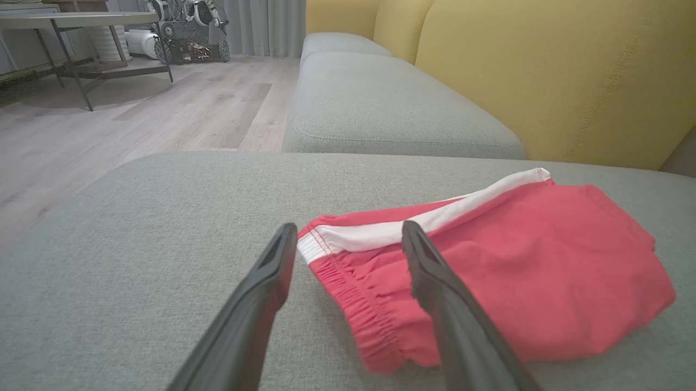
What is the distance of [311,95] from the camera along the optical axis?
0.720 m

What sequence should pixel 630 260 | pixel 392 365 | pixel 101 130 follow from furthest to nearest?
pixel 101 130 > pixel 630 260 > pixel 392 365

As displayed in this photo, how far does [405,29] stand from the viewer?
4.980ft

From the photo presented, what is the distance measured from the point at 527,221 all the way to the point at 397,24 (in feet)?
6.092

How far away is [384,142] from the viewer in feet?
1.809

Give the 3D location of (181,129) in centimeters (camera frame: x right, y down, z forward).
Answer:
(-83.1, -38.8, 131.0)

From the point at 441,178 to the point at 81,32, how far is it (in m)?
3.444

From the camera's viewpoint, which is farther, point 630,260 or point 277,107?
point 277,107

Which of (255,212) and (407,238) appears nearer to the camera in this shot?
(407,238)

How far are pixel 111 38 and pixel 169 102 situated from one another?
143.5 centimetres

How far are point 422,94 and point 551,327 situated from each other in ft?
2.308

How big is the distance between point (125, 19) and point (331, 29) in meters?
1.588

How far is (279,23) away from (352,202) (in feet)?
11.780

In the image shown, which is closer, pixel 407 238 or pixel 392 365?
pixel 407 238

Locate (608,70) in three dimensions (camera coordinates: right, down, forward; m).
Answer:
(0.494, -0.260, 0.478)

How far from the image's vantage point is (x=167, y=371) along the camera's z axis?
14.9cm

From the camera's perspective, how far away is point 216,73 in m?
2.323

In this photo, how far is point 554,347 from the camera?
14.9 centimetres

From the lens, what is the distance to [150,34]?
2490 millimetres

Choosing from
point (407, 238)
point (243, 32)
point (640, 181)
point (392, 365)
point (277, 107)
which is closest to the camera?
point (407, 238)

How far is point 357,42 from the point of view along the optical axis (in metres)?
1.885

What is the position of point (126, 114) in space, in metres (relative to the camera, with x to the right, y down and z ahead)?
(-1.219, -0.511, 1.416)

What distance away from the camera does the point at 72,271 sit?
0.201 m
